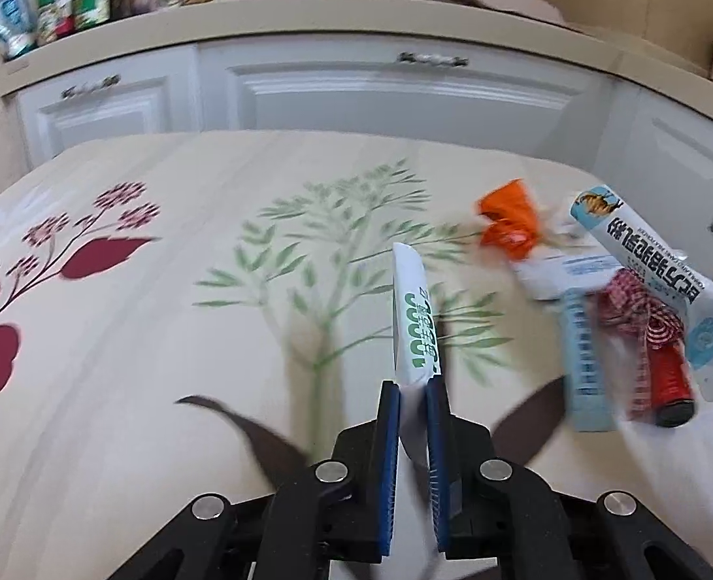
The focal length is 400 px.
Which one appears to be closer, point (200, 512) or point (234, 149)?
point (200, 512)

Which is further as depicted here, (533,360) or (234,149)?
(234,149)

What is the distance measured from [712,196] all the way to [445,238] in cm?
55.9

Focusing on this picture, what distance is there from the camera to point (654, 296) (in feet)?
0.565

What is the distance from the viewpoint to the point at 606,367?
18.4 centimetres

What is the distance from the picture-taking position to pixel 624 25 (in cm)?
65.3

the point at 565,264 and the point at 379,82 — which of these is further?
the point at 379,82

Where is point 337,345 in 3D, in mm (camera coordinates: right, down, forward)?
(-10, 28, 200)

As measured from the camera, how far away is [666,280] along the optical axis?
14.6 cm

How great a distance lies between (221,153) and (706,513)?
0.501 metres

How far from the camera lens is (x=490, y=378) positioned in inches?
7.20

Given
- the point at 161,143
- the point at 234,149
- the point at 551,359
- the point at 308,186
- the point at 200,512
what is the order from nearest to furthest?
the point at 200,512 → the point at 551,359 → the point at 308,186 → the point at 234,149 → the point at 161,143

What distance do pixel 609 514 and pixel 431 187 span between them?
0.322m

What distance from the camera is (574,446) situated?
0.150 meters

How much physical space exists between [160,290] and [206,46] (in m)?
0.508

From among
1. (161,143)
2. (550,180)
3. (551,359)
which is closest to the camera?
(551,359)

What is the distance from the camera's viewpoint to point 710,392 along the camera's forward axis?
12.7 centimetres

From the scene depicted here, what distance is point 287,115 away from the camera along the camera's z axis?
63.4 centimetres

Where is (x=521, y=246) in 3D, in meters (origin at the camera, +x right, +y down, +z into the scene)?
(0.108, -0.029, 0.246)

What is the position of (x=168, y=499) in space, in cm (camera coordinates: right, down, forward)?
(-7.7, 8.1, 13.1)

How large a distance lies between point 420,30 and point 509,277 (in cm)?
51.2

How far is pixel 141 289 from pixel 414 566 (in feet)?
0.705

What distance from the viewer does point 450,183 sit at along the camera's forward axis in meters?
0.358
